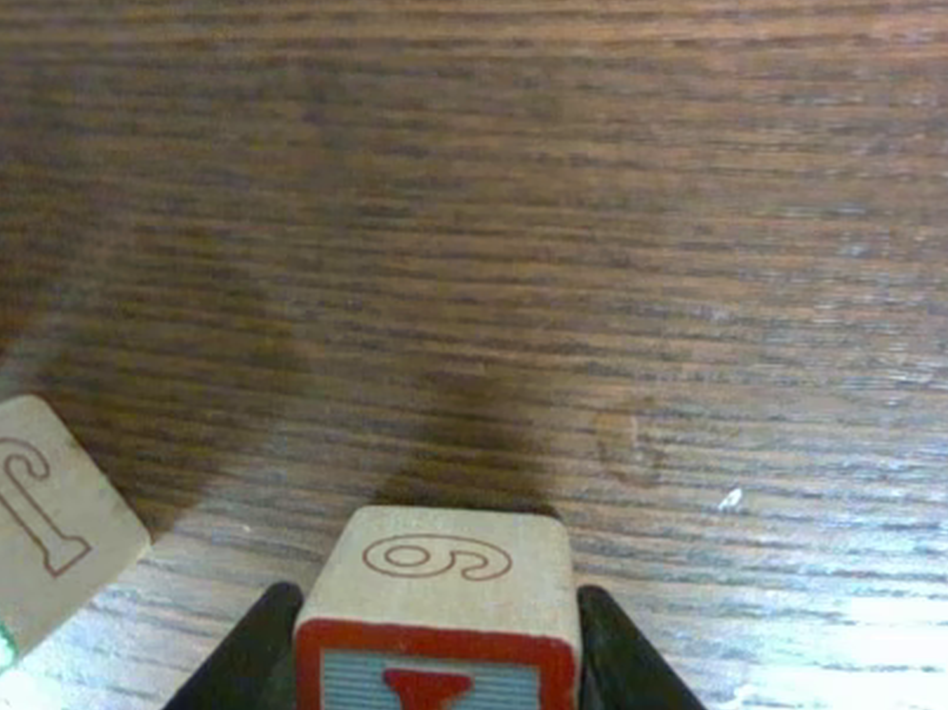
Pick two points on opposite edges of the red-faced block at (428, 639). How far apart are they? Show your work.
Physical size ≈ 2.7 cm
Edges: (297, 639), (577, 639)
Size in pixels = 577 - 297 = 280 px
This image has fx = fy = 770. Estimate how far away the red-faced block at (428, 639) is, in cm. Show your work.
Distance = focal length · physical size / size in pixels = 770 · 2.7 / 280 = 7.4 cm
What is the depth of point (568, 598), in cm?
8.3
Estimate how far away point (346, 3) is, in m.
0.099
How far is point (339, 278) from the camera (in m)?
0.106
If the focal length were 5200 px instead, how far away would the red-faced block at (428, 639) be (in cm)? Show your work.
Distance = focal length · physical size / size in pixels = 5200 · 2.7 / 280 = 50.1 cm
